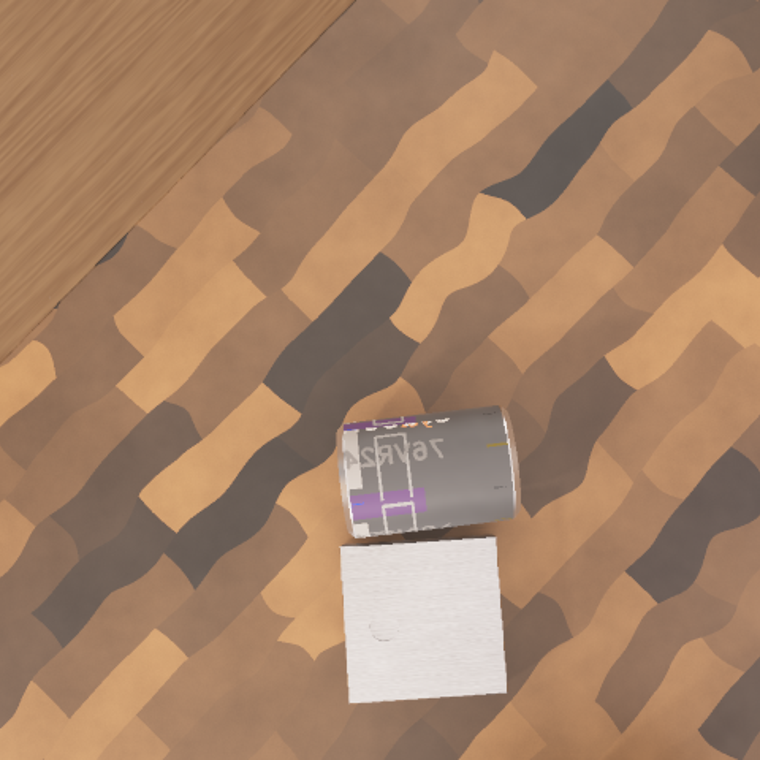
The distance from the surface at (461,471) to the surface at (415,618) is 10.7 cm.
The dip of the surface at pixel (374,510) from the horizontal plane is 34 deg.
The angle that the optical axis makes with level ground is 84 deg.
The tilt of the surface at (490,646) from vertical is 90 deg.
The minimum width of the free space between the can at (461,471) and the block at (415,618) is 0.6 cm.
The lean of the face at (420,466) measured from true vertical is 85 deg.
